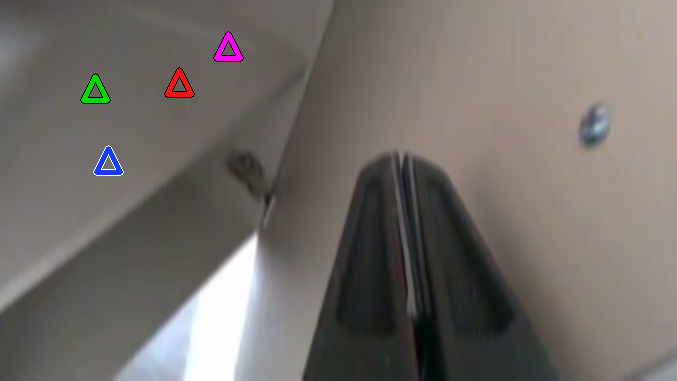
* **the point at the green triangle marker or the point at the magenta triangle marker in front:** point at the green triangle marker
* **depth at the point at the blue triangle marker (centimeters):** 36
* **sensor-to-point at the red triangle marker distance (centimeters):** 43
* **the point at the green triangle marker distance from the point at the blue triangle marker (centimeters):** 7
